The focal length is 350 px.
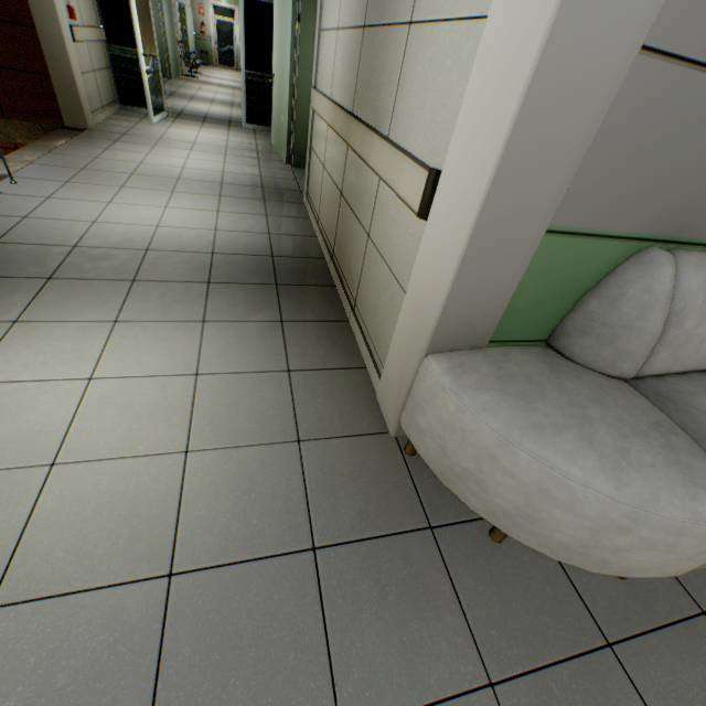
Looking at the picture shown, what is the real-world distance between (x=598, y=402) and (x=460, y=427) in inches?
20.2

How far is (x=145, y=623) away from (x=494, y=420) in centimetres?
130

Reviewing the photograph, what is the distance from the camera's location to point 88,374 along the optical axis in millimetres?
1821

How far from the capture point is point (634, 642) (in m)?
1.29

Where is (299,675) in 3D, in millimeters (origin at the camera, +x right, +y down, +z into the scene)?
(-163, 985, 1077)

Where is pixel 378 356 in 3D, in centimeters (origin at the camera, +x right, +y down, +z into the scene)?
(15, 2, 206)

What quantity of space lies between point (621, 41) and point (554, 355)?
1.04 meters

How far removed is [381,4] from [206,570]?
2.79 meters

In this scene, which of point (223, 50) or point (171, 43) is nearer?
point (171, 43)

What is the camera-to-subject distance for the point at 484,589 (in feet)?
4.42

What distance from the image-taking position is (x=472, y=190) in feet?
3.68

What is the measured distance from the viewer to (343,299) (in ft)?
8.91

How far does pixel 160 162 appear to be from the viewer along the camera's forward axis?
4707 mm

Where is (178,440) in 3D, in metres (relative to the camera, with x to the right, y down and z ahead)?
(-0.80, 0.40, 1.62)

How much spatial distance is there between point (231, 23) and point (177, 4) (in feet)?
19.2

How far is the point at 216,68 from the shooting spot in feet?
59.0

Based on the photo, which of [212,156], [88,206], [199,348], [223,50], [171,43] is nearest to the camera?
[199,348]

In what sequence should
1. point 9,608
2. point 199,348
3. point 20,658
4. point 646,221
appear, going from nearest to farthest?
1. point 20,658
2. point 9,608
3. point 646,221
4. point 199,348

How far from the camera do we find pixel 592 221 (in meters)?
1.27

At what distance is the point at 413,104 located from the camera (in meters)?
1.57

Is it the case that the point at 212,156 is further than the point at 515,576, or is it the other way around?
the point at 212,156

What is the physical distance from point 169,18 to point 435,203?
1509 cm

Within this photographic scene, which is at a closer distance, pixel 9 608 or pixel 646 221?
pixel 9 608
